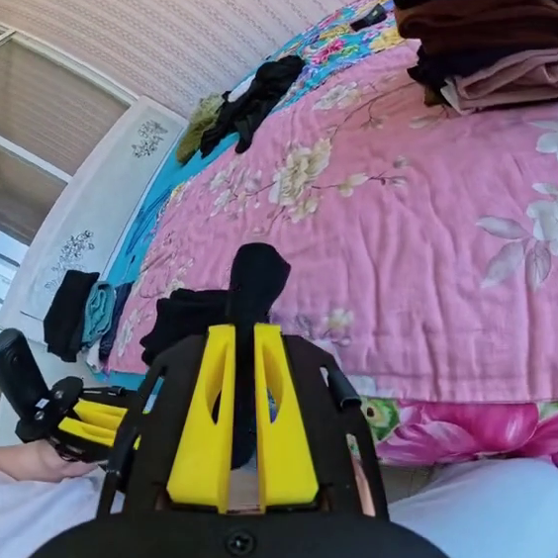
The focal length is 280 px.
Of the point at column 55, row 269 and the point at column 397, row 388, which one is farther from the camera?
Answer:
point at column 55, row 269
Distance of the point at column 404, row 282 from the lens in mm? Just the number.
Answer:
296
is the point at column 212, row 468 further away than 100 mm from cam
(yes/no)
Answer:
No
Which one is closer up, the point at column 282, row 199 or the point at column 92, row 174?
Answer:
point at column 282, row 199
For the log: distance between the point at column 397, row 388 and the point at column 212, row 468 in mm? Just the number.
Answer:
253
What is the depth value of the point at column 69, row 109 in mm? Just the number.
Answer:
1690
How much distance lies between the point at column 404, row 282 and the point at column 282, row 199, point to point in mm? Just the number.
Answer:
342
